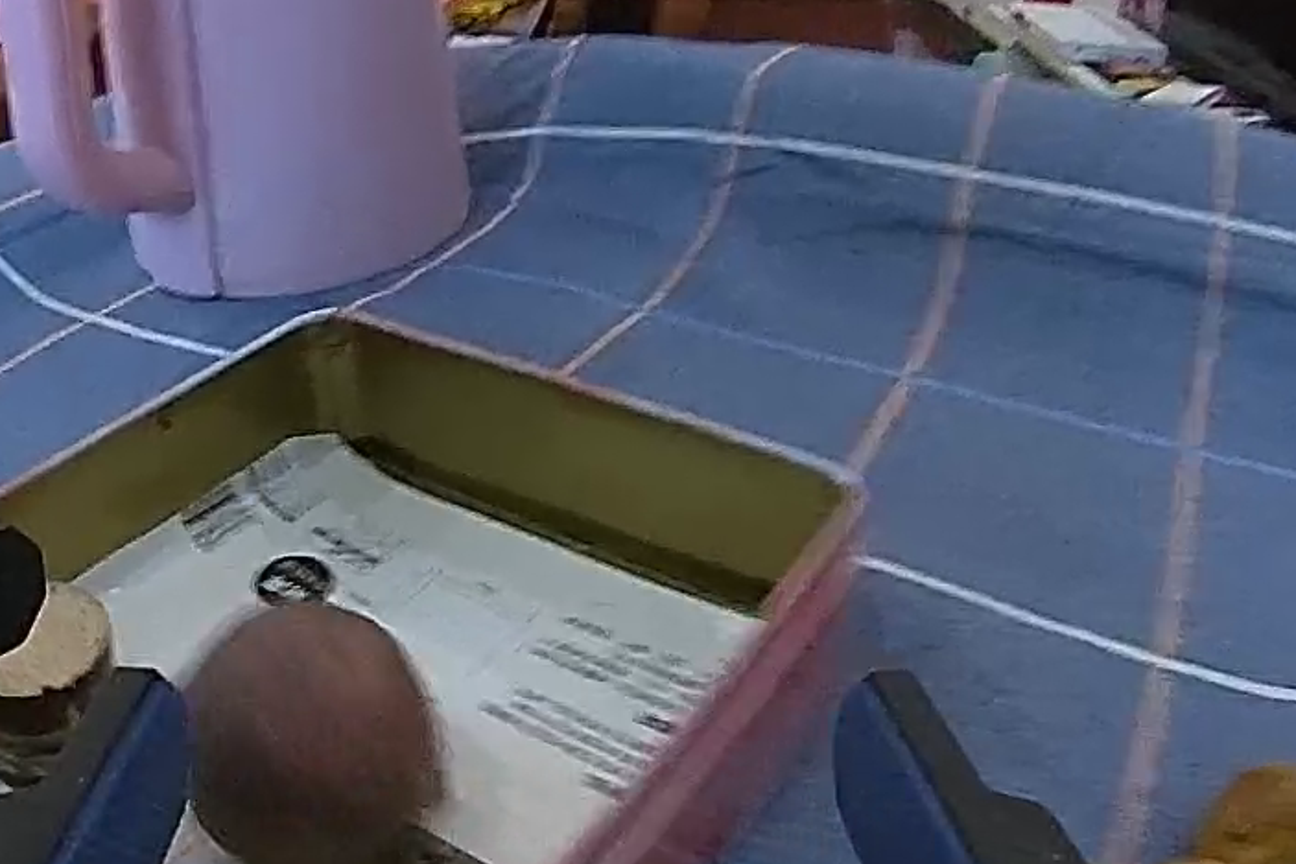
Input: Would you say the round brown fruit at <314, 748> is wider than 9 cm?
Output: No.
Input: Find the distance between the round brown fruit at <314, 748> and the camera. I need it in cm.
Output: Approx. 17.1 cm.
